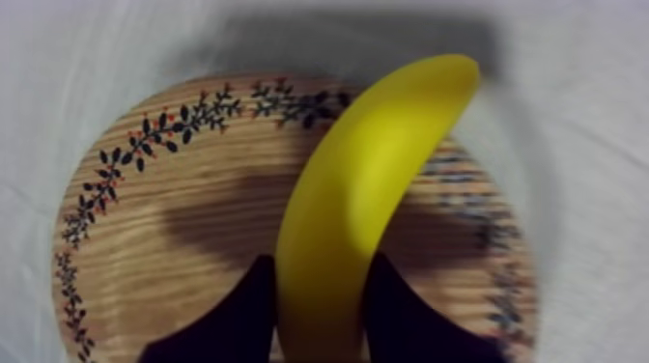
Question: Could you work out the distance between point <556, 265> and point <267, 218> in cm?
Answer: 15.8

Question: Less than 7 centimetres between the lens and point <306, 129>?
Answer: no

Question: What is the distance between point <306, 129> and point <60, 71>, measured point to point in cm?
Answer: 17.3

